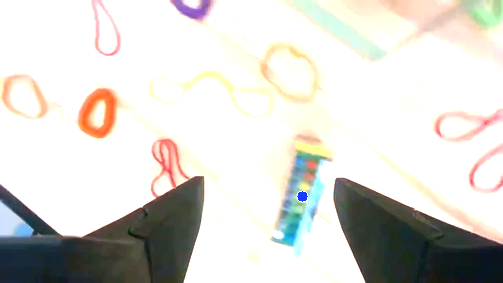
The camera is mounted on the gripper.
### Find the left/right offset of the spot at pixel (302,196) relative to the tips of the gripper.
Right 28 mm

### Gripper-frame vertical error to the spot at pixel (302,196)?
Down 45 mm

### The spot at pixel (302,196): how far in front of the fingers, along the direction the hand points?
Around 63 mm

